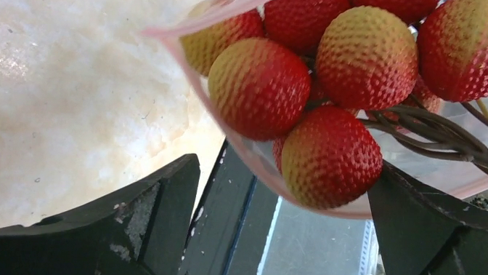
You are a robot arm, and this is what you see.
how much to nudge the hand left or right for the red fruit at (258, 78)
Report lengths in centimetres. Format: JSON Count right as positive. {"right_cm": -0.7}
